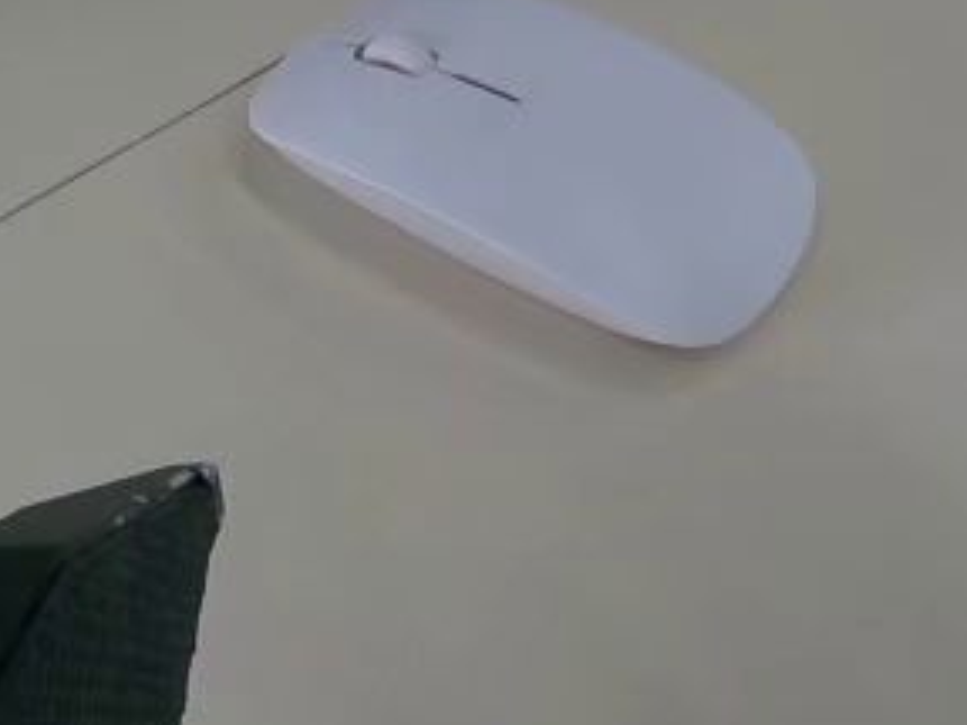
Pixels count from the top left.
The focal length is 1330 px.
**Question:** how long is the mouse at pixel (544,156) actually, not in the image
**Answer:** 11.3 centimetres.

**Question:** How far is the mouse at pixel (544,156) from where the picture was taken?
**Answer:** 26.5 centimetres.

